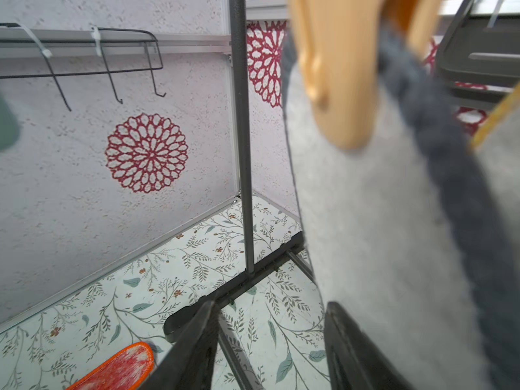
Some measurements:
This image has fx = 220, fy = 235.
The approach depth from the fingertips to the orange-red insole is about 0.101 m.
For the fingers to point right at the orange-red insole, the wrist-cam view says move down.
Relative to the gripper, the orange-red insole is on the left.
